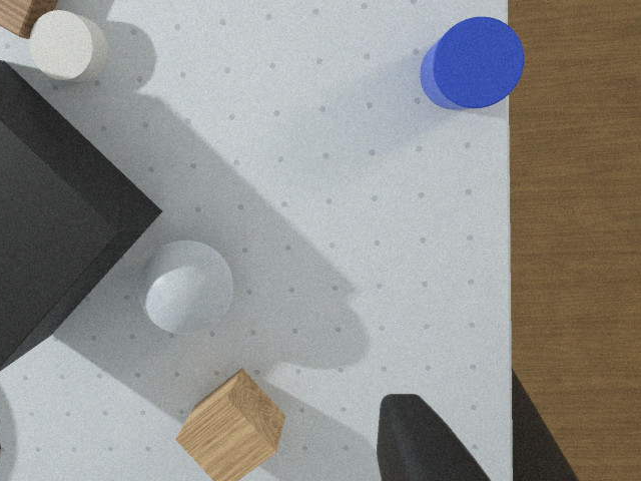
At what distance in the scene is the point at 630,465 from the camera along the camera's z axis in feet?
4.70

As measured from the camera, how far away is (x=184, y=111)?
0.39 metres

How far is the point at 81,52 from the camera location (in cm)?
36.7

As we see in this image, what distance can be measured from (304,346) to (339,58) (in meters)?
0.20

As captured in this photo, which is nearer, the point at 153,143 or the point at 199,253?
the point at 199,253

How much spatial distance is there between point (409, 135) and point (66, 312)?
10.29 inches

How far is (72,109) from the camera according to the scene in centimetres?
39.8

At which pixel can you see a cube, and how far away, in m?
(232, 429), 0.385 m

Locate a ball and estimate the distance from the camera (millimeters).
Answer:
(185, 287), 356 millimeters

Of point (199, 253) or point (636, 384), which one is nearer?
point (199, 253)

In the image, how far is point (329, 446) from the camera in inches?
17.16

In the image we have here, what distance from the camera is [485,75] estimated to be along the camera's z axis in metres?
0.31

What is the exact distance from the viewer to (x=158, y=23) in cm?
38.3

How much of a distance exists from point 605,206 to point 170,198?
1156mm

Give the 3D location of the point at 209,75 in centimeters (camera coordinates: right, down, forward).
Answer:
(-7.3, -10.8, 38.8)

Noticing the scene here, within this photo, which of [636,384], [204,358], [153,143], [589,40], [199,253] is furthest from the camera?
[636,384]

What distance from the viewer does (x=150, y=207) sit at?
396 mm

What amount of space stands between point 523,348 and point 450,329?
3.501 feet

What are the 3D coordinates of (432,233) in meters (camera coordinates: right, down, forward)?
(0.073, -0.004, 0.399)

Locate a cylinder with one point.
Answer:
(68, 46)
